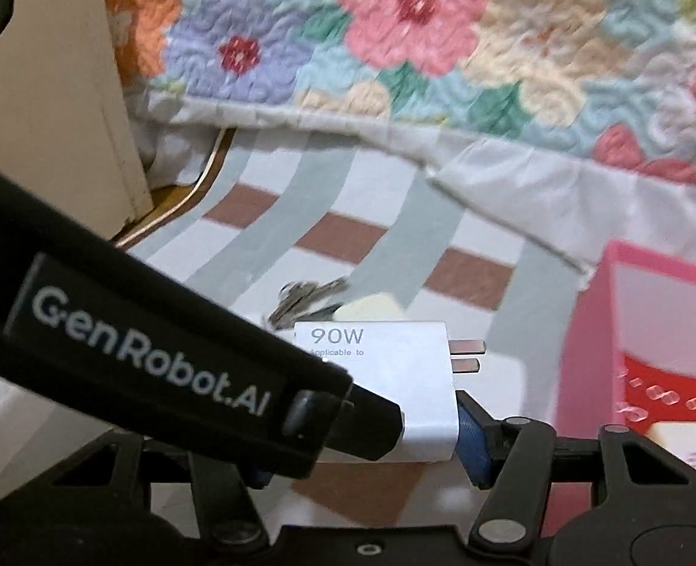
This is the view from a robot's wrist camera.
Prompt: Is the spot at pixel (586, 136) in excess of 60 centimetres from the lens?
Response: No.

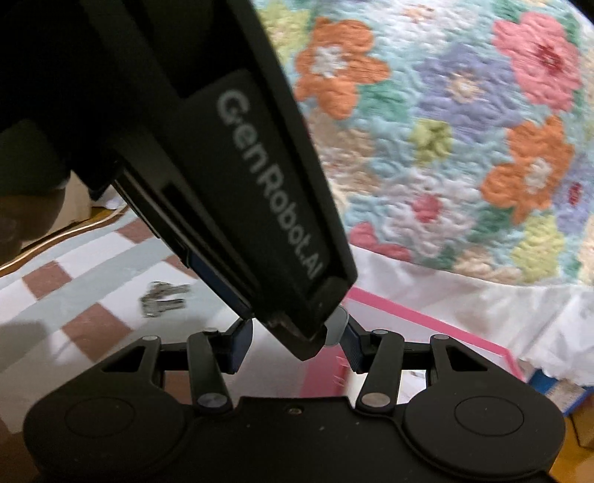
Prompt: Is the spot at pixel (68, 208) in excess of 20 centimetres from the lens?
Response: Yes.

